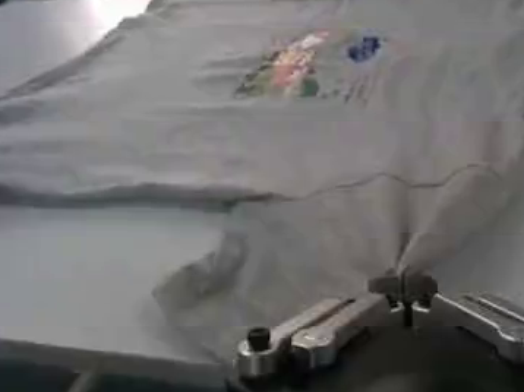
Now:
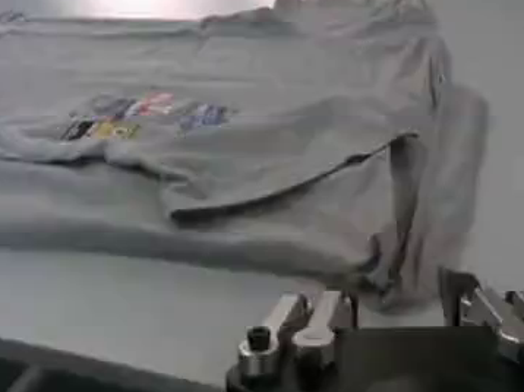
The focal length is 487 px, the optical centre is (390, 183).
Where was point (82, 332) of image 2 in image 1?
[140, 341]
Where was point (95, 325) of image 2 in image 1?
[151, 333]
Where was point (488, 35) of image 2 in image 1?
[491, 29]
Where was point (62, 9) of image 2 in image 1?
[76, 43]
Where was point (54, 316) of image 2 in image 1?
[111, 328]
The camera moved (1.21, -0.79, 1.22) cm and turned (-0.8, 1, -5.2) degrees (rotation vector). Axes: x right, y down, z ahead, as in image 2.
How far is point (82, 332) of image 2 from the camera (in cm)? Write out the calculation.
Same point in image 1: (140, 341)
Lens distortion: small
Corrected for the turn = (140, 341) rotated by (0.8, -1, 5.2) degrees = (117, 311)
Shift in x = 117 - 82 = 35 px
Pixels from centre = 117 - 390 = -273 px
Depth = (focal length * move right - pixels from centre * move ahead) / shift = (487 * 1.21 - (-273) * 1.22) / 35 = (589.27 - (-333.06)) / 35 = 922.33 / 35 = 26.4 cm
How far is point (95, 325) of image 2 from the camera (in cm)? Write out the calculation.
Same point in image 1: (151, 333)
Lens distortion: small
Corrected for the turn = (151, 333) rotated by (0.8, -1, 5.2) degrees = (129, 304)
Shift in x = 129 - 95 = 34 px
Pixels from centre = 129 - 390 = -261 px
Depth = (focal length * move right - pixels from centre * move ahead) / shift = (487 * 1.21 - (-261) * 1.22) / 34 = (589.27 - (-318.42)) / 34 = 907.69 / 34 = 26.7 cm
